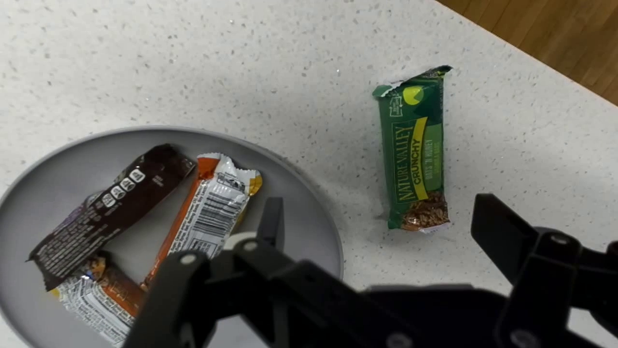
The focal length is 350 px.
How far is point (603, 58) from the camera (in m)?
1.234
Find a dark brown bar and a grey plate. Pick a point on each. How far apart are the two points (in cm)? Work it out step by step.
Dark brown bar: at (116, 212), depth ~ 23.0 cm
Grey plate: at (309, 231), depth ~ 28.7 cm
Difference in the image plane ~ 12.8 cm
Depth difference = 28.7 - 23.0 = 5.7 cm
Total distance = sqrt(difference in the image plane**2 + depth difference**2) = sqrt(12.8**2 + 5.7**2) = 14.0 cm
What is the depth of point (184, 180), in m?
0.257
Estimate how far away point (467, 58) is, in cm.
25.2
